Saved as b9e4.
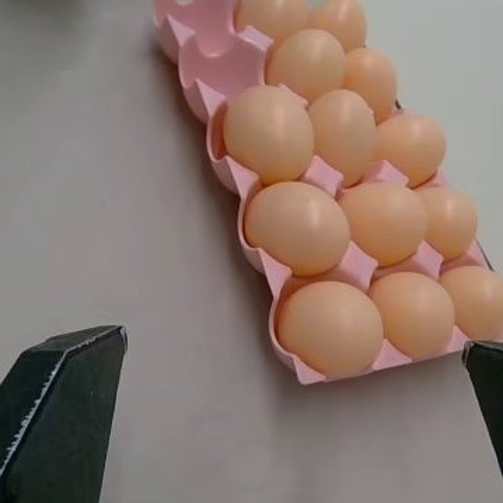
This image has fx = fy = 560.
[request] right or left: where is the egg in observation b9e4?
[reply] right
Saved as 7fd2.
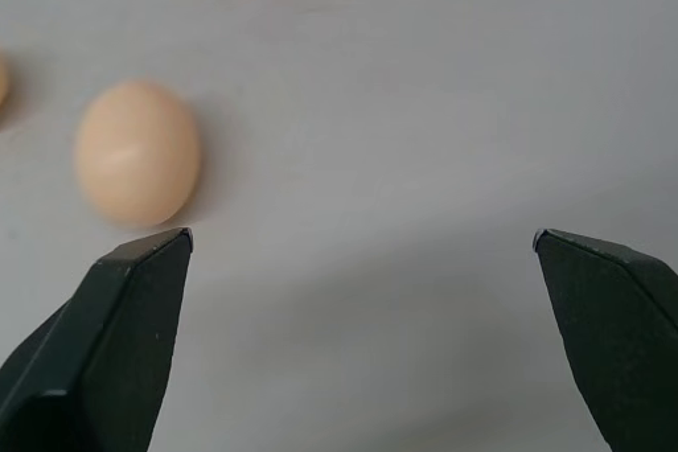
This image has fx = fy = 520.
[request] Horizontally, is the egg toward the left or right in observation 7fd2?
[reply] left
